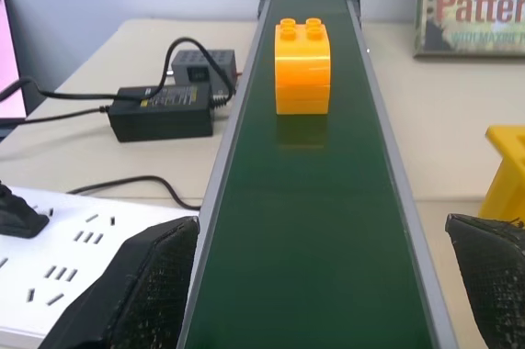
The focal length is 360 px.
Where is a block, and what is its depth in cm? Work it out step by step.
Pixel: (302, 67)
Opposite edges: (274, 66), (330, 66)
Apparent size = 330 - 274 = 56 px
Physical size ~ 3.1 cm
Depth = focal length * physical size / apparent size = 360 * 3.1 / 56 = 19.9 cm
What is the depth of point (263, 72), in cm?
25.7
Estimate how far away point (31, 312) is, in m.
0.176
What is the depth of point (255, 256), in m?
0.133
